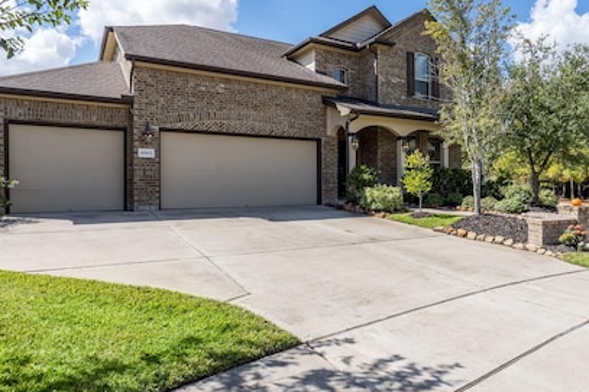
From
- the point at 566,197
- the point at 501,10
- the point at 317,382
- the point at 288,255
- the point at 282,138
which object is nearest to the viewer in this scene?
the point at 317,382

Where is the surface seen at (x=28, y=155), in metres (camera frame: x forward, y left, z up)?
(12.35, 6.94, 1.06)

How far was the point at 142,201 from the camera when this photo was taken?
12882 millimetres

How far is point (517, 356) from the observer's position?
344cm

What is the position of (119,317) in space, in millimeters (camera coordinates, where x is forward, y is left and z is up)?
(4339, 1642, -1163)

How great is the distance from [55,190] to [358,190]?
8.53 metres

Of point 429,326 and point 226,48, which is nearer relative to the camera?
point 429,326

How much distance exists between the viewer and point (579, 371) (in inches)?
125

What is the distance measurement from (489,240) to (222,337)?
6.94 m

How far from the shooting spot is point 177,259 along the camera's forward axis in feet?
22.6

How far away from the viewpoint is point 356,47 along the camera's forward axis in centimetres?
1717

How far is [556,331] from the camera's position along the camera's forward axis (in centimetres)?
393

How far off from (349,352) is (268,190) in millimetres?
10953

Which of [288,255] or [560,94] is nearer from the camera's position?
[288,255]

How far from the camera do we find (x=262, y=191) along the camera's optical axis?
47.0 feet

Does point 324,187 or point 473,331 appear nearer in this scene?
point 473,331

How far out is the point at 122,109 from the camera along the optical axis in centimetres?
1301

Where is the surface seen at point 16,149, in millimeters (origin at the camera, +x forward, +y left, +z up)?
(12253, 7168, 1204)

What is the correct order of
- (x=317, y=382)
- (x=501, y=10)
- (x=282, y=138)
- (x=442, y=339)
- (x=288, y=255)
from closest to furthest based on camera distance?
(x=317, y=382) < (x=442, y=339) < (x=288, y=255) < (x=501, y=10) < (x=282, y=138)

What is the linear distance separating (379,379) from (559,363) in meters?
1.55

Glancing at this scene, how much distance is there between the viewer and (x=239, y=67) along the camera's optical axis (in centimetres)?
1418

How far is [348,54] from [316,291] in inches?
557

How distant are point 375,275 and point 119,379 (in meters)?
3.79
